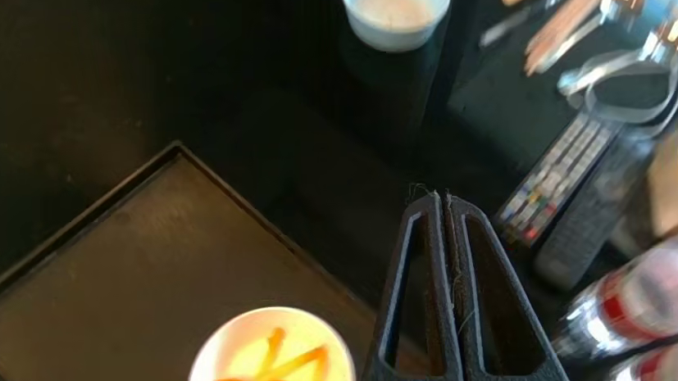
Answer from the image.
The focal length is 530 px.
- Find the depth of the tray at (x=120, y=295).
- 481 millimeters
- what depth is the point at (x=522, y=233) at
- 514 millimeters
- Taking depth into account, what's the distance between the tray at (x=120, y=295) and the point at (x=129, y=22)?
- 323 millimeters
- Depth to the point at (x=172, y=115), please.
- 581 millimeters
